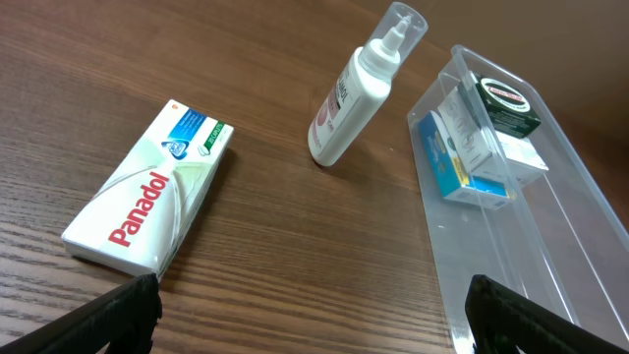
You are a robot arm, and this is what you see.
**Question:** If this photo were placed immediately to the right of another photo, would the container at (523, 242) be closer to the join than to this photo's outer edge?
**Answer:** No

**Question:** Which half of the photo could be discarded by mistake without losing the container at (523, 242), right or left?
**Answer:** Left

